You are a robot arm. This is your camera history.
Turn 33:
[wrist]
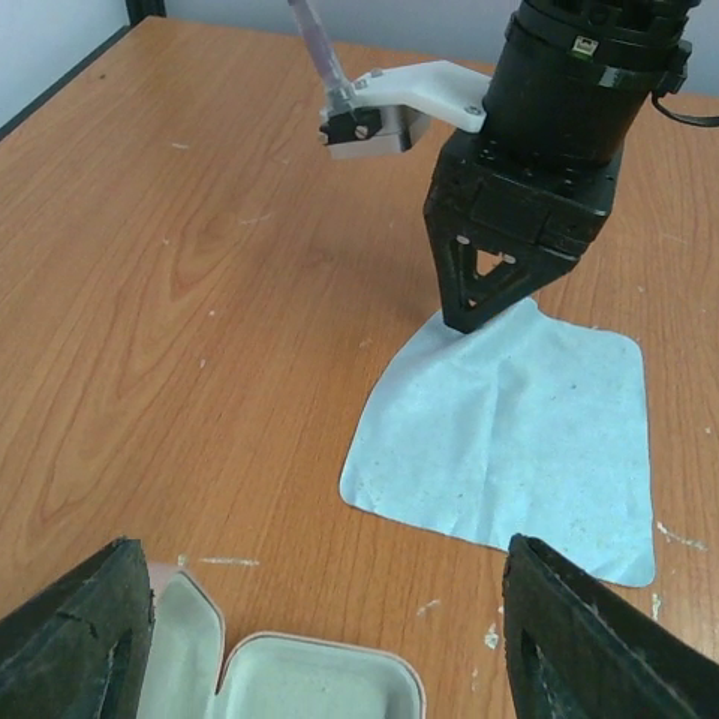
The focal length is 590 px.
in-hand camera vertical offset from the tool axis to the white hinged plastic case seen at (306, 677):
Down 11.8 centimetres
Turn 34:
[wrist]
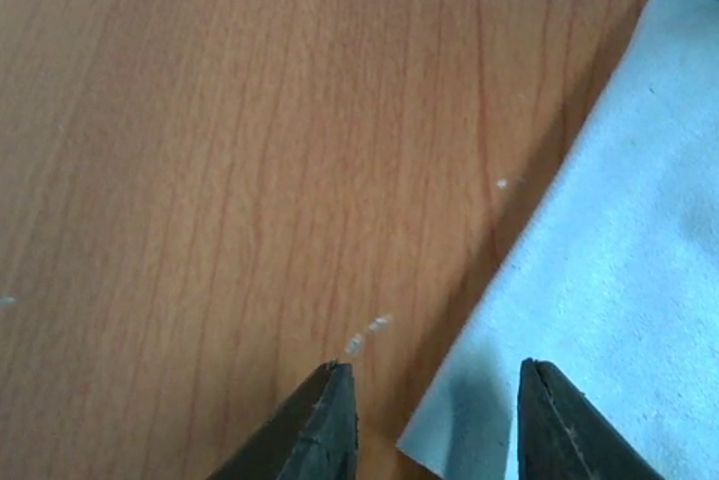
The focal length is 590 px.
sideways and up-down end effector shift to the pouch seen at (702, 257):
Right 5.4 centimetres, up 0.9 centimetres
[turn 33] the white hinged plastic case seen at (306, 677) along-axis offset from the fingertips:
6.9 centimetres
